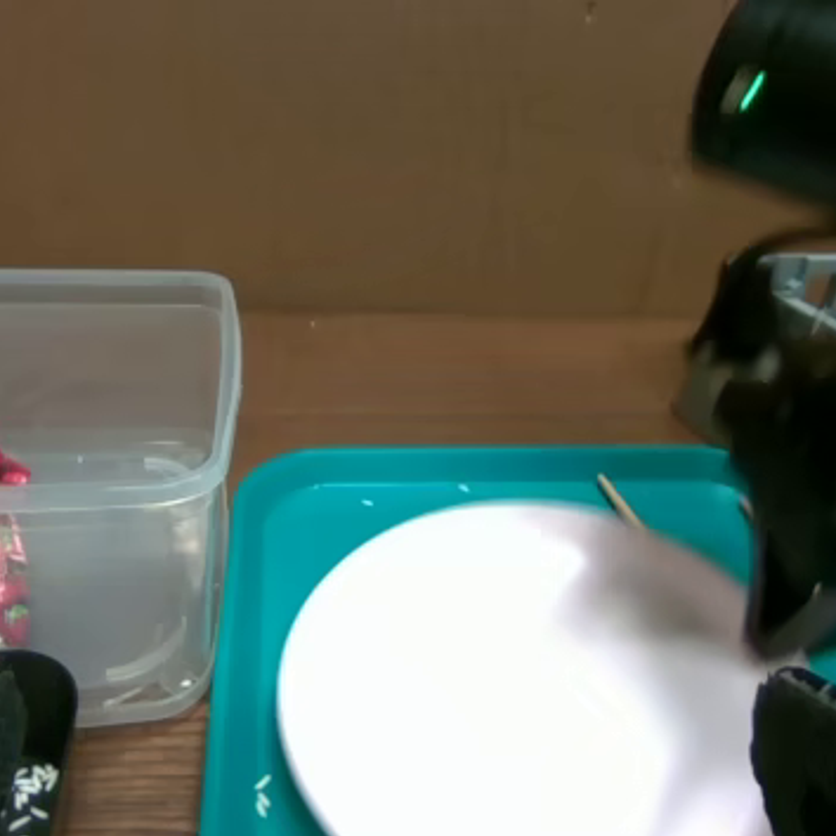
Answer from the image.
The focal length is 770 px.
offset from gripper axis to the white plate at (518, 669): right 50 mm / down 146 mm
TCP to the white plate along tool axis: 159 mm
